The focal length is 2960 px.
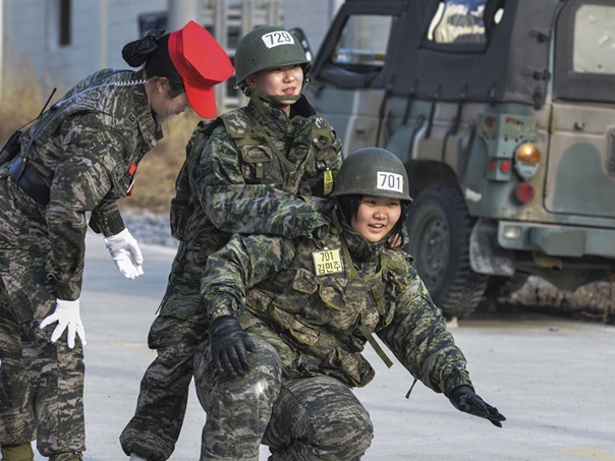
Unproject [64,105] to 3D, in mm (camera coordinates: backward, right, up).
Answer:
(-10411, -854, 440)

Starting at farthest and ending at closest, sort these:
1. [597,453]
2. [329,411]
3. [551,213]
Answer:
[551,213], [597,453], [329,411]

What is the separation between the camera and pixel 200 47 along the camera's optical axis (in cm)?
1035

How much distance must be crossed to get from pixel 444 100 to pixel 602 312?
3168 millimetres

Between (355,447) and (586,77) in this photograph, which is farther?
(586,77)

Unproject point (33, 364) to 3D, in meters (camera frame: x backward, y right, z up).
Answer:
(-10.32, -0.96, -0.47)

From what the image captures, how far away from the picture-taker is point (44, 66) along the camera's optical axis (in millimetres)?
58295

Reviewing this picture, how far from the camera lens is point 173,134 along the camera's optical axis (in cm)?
4224

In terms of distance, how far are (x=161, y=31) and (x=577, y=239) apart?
28.2 feet

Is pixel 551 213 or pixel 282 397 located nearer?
pixel 282 397

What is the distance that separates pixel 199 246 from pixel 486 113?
29.1 ft

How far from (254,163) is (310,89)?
12.7m

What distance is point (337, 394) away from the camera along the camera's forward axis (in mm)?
9516

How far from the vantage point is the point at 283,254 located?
9.70 m

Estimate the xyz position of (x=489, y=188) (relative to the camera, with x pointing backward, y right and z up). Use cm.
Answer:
(-1922, 118, 27)

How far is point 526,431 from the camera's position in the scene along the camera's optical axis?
13.6 m

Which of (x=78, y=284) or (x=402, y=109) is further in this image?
(x=402, y=109)

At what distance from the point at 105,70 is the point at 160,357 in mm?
1124

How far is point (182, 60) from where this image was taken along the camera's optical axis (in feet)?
33.5

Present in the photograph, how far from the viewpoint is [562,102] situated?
19.3 metres

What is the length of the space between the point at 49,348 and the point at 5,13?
170 feet

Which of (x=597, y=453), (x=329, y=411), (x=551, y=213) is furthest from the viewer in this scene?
(x=551, y=213)

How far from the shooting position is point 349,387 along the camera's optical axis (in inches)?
400
